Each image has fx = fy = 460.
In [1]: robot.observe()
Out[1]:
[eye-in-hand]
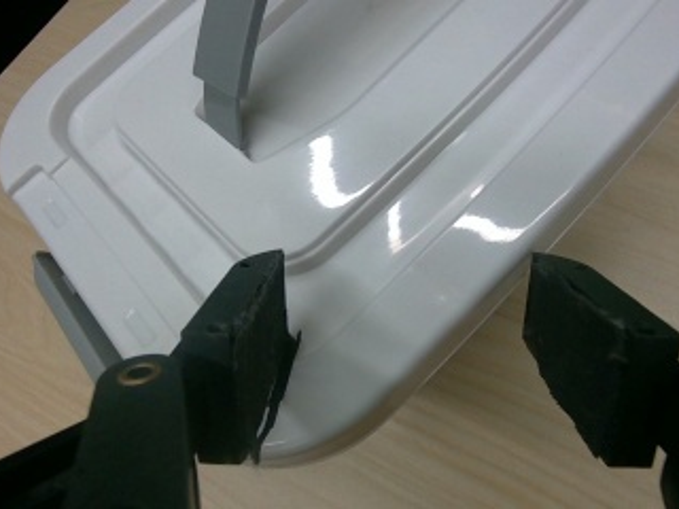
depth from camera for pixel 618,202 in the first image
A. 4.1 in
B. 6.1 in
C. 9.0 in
C
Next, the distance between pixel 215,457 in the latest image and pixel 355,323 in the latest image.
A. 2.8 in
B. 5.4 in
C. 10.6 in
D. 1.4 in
D
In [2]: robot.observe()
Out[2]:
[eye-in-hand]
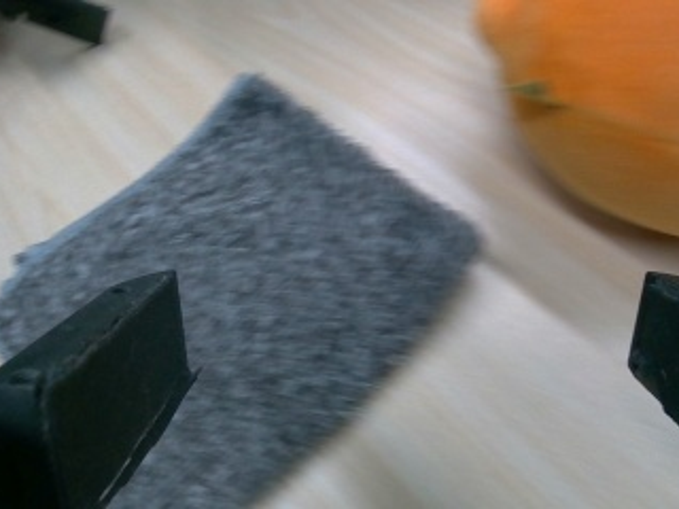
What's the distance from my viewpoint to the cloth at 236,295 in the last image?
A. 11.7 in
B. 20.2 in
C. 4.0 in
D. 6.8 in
D
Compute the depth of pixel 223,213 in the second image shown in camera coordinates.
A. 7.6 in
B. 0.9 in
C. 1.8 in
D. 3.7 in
A
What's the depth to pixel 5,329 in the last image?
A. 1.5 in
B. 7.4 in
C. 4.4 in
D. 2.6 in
B
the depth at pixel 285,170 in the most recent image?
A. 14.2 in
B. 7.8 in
B
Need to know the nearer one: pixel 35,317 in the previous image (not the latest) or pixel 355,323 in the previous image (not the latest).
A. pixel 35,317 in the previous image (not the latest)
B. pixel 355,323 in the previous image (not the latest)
B
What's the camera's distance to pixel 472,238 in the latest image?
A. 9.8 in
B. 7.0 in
B
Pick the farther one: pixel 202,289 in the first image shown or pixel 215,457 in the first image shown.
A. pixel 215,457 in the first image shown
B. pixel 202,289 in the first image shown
B
